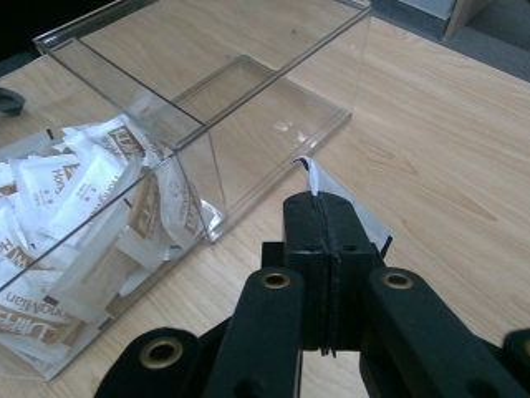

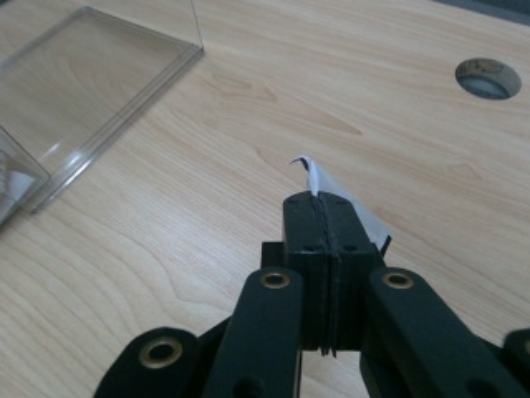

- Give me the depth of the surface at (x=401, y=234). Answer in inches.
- approx. 8.4 inches
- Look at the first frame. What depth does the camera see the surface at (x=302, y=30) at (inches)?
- approx. 13.0 inches
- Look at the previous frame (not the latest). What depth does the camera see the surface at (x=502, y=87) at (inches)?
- approx. 14.3 inches
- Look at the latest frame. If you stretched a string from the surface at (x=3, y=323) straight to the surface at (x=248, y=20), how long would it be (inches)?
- approx. 11.8 inches
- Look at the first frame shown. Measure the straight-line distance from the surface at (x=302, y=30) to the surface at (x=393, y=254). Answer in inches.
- approx. 8.5 inches
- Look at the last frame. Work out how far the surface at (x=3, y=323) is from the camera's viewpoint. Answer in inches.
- approx. 8.1 inches
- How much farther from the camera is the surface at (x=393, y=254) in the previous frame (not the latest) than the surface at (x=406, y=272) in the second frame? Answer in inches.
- 7.6 inches
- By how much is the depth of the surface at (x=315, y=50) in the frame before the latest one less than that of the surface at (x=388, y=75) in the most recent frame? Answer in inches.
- 1.9 inches
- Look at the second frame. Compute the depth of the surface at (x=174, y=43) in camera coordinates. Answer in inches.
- approx. 12.5 inches
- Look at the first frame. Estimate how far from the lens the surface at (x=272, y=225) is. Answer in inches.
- approx. 11.4 inches
